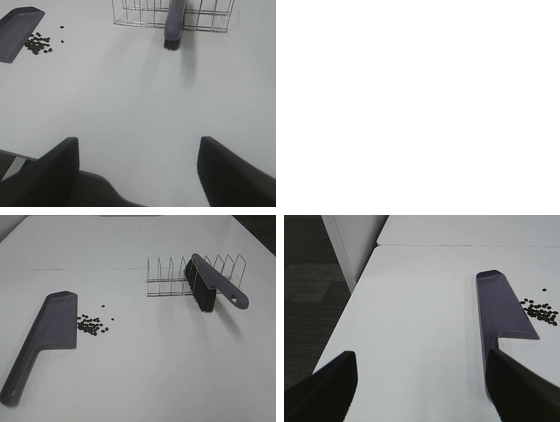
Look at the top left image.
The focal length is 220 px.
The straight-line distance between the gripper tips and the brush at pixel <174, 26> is 27.2 cm.
